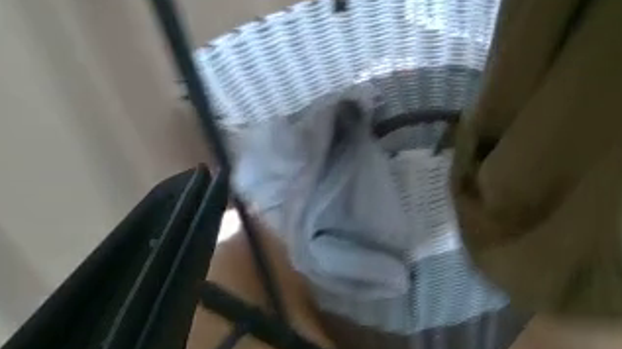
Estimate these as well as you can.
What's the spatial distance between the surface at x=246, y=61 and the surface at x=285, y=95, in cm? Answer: 7.0
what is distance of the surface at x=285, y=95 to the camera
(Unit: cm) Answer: 85.8
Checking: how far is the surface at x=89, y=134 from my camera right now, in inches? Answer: 35.8
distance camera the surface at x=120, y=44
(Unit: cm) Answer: 90.1
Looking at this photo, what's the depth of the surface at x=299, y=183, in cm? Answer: 55.0
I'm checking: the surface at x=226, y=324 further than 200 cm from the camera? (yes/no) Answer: No.
